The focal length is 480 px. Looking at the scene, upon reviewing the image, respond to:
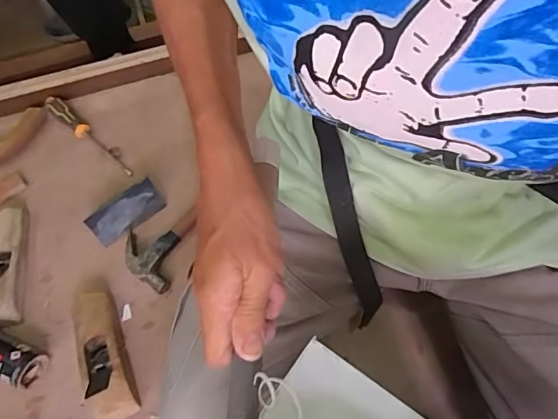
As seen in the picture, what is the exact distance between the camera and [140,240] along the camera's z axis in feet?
2.521

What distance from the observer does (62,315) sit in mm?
723

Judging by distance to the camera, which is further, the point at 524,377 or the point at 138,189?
the point at 138,189

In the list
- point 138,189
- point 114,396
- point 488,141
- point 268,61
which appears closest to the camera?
point 488,141

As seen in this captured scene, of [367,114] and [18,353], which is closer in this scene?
[367,114]

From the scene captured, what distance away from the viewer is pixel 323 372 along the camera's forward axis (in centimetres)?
32.1

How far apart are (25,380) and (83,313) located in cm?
10.8

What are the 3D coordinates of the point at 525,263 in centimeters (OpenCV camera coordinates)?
(21.5, 4.7, 41.1)

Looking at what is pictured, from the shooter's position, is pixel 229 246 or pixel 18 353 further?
pixel 18 353

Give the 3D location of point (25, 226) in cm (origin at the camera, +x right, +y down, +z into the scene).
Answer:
(-40.6, 2.6, 79.4)

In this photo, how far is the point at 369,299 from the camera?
50.2cm

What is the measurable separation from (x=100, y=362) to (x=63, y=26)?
4.775 feet

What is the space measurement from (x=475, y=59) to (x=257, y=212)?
0.165 metres

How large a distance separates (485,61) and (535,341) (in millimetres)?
335

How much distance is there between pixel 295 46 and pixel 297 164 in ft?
0.714

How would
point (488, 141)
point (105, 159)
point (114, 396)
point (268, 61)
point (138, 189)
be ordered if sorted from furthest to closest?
point (105, 159) → point (138, 189) → point (114, 396) → point (268, 61) → point (488, 141)

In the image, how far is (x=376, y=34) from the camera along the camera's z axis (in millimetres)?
218

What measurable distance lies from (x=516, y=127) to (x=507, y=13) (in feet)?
0.278

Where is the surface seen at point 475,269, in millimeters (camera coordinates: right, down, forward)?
(176, 53, 424)

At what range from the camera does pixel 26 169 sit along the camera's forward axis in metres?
0.861

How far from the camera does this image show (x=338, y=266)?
1.584 feet

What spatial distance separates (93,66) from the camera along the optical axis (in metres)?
0.943

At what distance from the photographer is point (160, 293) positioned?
0.727 metres
